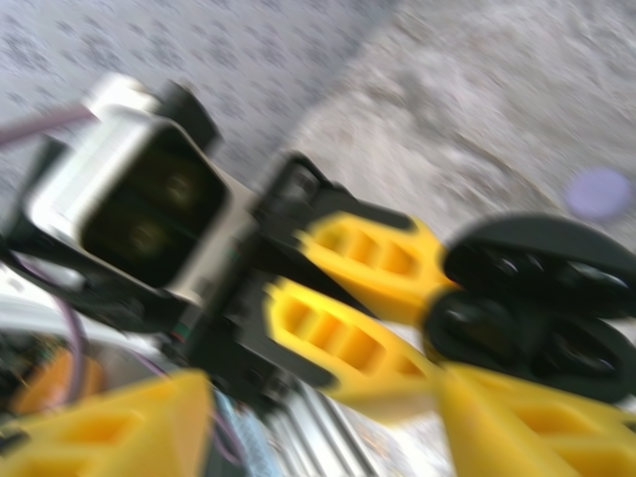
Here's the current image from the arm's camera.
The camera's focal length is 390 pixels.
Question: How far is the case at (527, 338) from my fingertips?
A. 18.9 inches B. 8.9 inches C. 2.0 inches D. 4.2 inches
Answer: C

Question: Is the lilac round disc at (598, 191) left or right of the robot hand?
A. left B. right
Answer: B

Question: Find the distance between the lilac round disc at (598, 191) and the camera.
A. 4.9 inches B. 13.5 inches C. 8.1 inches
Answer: B

